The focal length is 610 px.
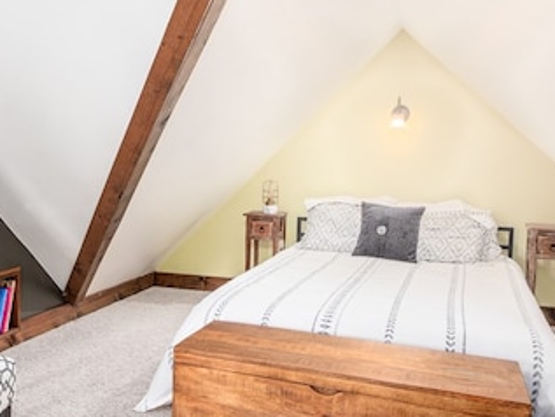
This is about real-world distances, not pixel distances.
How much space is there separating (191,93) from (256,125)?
3.65 ft

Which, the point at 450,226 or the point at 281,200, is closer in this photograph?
the point at 450,226

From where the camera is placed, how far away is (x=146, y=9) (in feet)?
7.41

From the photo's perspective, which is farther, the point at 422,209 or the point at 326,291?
the point at 422,209

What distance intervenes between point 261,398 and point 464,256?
2.11 m

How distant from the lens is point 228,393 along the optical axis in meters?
2.13

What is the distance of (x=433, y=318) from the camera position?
2.48 meters

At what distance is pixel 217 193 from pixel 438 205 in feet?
5.12

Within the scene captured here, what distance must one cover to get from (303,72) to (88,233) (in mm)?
1610

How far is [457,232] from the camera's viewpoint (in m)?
3.90

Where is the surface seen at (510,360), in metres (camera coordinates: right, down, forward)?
(0.76, 0.50, 2.22)

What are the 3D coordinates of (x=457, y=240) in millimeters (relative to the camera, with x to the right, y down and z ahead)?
(1055, 185, 3864)

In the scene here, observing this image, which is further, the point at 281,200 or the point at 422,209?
the point at 281,200

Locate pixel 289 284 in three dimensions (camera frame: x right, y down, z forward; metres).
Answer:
(0.05, 0.35, 2.91)

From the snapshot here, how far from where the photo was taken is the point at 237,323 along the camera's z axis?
252 cm

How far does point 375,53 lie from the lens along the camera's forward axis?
4616 millimetres

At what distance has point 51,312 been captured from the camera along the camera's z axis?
148 inches

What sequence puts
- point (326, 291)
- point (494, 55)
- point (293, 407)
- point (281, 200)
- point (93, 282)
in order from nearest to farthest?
point (293, 407) < point (326, 291) < point (494, 55) < point (93, 282) < point (281, 200)

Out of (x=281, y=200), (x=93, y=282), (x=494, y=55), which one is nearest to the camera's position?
(x=494, y=55)

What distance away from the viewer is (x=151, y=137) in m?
2.77

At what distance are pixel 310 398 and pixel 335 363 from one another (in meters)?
0.14

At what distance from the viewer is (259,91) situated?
3477 mm

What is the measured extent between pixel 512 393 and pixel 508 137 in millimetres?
2958
